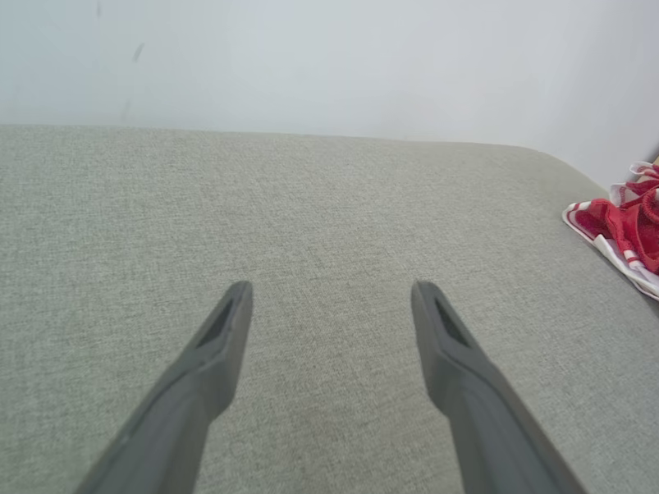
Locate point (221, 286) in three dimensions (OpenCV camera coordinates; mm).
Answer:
(-49, 18, 179)

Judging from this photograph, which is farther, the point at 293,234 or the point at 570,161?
the point at 570,161

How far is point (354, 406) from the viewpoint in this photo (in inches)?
6.08

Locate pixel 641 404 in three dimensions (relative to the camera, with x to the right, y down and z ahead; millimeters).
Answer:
(166, 84, 208)

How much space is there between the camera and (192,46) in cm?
40.9

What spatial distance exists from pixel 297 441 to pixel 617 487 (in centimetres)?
14.4

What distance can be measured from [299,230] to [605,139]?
91.3 cm

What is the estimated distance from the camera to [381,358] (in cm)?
17.5

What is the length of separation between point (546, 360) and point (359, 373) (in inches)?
4.29

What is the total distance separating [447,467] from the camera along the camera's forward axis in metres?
0.15

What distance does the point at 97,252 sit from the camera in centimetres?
17.4

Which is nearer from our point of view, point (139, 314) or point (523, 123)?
point (139, 314)

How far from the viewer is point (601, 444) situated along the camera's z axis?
0.18 meters

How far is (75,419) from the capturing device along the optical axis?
0.12 m

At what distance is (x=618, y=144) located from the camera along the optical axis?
35.40 inches

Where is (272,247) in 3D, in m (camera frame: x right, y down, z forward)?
(-0.030, 0.000, 0.209)

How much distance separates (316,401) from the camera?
0.15 meters

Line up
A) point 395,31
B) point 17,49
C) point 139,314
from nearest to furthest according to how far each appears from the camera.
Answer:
point 139,314 < point 17,49 < point 395,31

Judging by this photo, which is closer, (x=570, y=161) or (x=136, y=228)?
(x=136, y=228)

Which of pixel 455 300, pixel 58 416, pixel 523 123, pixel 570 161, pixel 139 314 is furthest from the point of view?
pixel 570 161

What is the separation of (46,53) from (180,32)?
0.404 feet

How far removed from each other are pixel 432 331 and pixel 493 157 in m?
0.41

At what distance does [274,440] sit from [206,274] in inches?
3.15
